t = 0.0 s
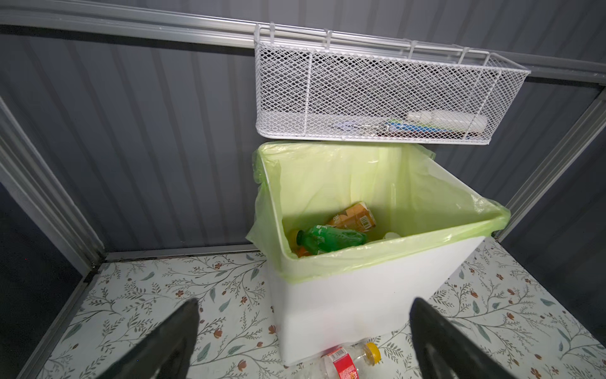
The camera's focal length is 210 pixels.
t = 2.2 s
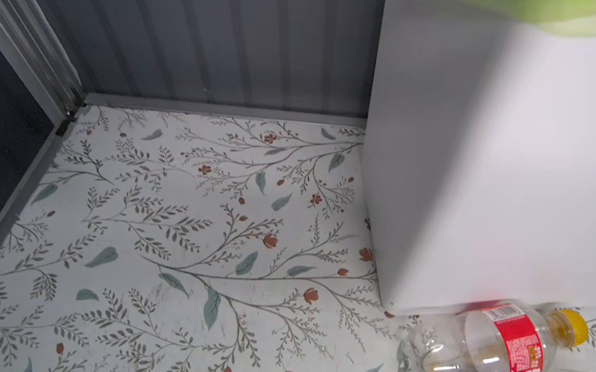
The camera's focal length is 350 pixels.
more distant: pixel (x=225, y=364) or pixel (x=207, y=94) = pixel (x=207, y=94)
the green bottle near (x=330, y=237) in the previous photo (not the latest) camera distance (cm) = 41.3
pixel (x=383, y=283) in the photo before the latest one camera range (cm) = 27.1
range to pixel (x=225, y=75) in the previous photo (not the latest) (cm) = 35.9
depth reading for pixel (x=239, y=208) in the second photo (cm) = 41.6
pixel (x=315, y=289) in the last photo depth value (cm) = 35.7
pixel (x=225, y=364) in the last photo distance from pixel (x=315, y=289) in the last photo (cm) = 10.8
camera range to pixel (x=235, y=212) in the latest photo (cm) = 41.3
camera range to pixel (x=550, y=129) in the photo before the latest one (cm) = 52.7
